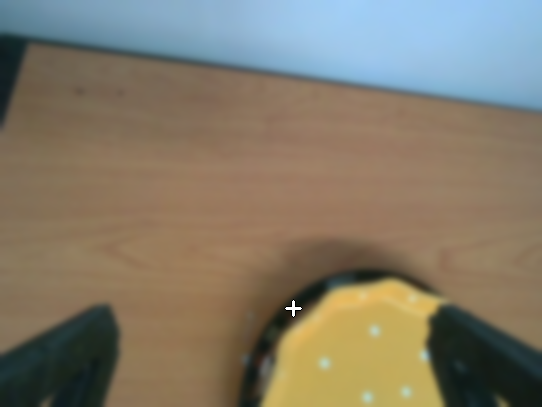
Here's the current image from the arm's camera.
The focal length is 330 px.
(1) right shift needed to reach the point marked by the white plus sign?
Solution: Yes.
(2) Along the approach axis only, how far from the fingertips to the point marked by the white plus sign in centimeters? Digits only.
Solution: 12.8
